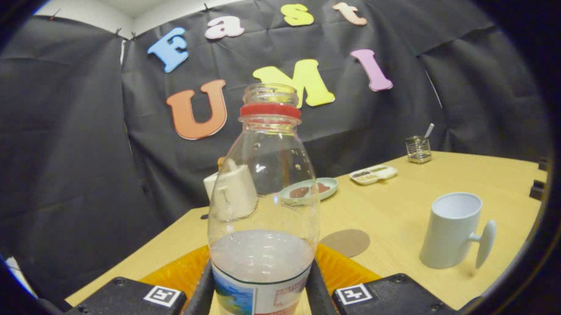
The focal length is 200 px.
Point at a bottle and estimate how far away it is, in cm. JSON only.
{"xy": [262, 217], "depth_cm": 8.7}
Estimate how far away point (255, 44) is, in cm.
88.4
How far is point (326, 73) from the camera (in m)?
0.86
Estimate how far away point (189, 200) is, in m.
0.95
